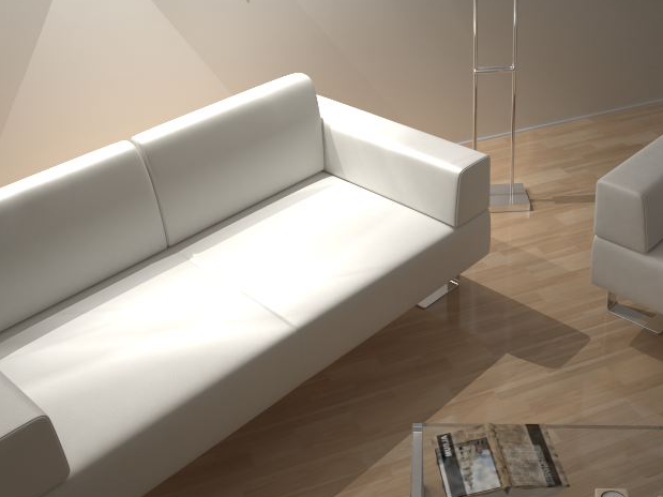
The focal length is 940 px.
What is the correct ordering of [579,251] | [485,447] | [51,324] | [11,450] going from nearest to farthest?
1. [11,450]
2. [485,447]
3. [51,324]
4. [579,251]

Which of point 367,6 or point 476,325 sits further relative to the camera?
point 367,6

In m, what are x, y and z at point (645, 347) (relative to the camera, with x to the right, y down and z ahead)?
(1.02, 0.32, 3.11)

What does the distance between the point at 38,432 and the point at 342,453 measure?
95 centimetres

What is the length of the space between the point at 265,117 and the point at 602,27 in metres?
2.03

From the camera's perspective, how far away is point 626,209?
285 cm

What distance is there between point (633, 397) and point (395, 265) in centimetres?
82

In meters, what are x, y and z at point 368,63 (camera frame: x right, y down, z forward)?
(0.16, -0.81, 4.05)

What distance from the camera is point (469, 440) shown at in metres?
2.40

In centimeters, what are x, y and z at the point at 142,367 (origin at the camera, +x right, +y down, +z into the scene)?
(-49, 30, 255)

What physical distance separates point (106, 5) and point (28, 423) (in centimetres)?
193

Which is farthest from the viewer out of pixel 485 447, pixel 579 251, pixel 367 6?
pixel 367 6

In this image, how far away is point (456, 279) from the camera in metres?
3.46

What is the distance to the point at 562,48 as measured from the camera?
4354mm

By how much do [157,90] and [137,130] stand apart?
7.4 inches

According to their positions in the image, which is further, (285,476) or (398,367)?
(398,367)

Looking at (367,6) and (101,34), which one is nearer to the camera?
(101,34)

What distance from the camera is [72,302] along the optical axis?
2821 mm

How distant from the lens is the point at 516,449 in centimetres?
236

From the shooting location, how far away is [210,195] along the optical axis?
309 cm

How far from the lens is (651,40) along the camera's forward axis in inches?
178

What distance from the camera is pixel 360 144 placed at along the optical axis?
3.26m

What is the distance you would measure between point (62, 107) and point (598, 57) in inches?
98.6
